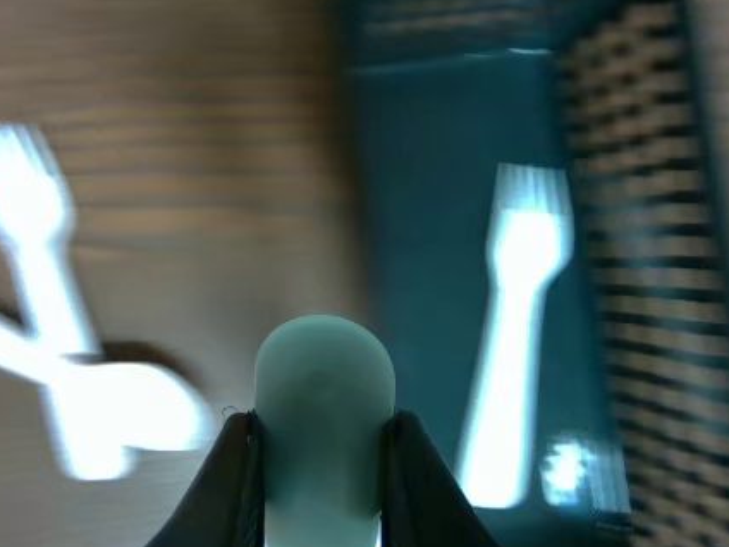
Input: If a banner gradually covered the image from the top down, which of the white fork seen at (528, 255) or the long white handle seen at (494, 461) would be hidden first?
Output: The white fork
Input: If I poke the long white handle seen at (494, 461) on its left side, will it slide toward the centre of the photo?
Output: No
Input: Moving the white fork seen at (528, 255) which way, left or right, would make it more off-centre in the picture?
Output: Right
